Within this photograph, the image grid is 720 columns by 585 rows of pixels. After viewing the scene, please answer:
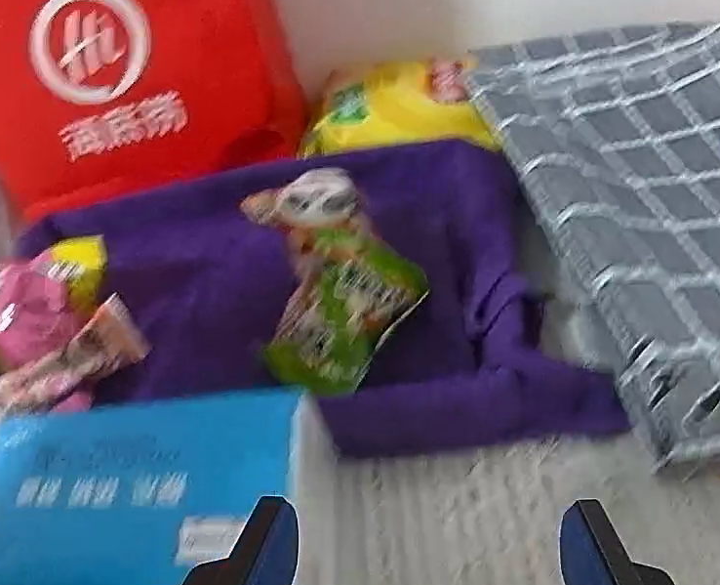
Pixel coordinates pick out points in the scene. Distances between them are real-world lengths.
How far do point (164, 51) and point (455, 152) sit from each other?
0.648ft

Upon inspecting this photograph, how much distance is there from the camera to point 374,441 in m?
0.246

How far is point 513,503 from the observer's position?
224 millimetres

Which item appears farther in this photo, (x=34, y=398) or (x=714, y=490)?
(x=34, y=398)

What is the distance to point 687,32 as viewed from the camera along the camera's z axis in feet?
1.252

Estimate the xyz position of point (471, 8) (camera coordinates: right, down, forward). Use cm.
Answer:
(8.4, -23.3, 44.5)

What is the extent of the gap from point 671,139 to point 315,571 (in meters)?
0.333

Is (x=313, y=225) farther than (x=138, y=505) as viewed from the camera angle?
Yes

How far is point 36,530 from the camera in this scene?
19.0cm

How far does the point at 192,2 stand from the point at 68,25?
0.284 ft

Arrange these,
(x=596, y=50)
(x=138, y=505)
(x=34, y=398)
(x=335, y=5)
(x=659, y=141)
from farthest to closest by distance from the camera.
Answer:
(x=335, y=5), (x=596, y=50), (x=659, y=141), (x=34, y=398), (x=138, y=505)

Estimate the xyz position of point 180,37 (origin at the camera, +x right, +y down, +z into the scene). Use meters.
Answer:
(-0.115, -0.160, 0.342)

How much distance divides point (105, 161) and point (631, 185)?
13.77 inches

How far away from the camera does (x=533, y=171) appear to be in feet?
0.979

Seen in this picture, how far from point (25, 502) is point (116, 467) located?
0.147 feet

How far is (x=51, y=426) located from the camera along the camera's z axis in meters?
0.225

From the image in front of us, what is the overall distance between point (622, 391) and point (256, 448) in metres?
0.157

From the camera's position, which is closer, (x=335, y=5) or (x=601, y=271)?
(x=601, y=271)

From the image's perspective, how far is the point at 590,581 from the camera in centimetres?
8.4

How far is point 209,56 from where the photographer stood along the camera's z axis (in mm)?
352

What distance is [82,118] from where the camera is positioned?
378 mm

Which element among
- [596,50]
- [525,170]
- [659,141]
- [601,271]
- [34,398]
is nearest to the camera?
[601,271]

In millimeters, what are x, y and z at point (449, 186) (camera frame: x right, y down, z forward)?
(54, -66, 363)
